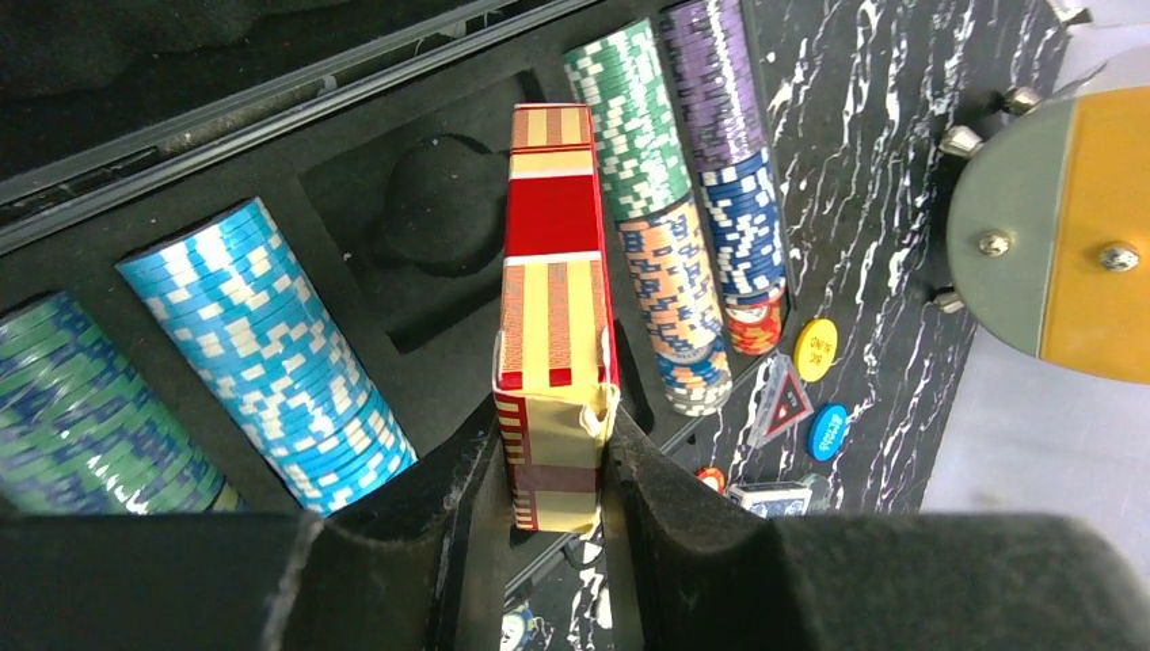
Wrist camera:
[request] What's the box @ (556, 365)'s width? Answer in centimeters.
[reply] 2.0 centimetres.
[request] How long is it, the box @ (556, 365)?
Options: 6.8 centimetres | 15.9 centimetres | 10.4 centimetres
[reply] 10.4 centimetres
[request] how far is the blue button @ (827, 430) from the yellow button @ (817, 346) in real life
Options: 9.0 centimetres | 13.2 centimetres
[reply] 9.0 centimetres
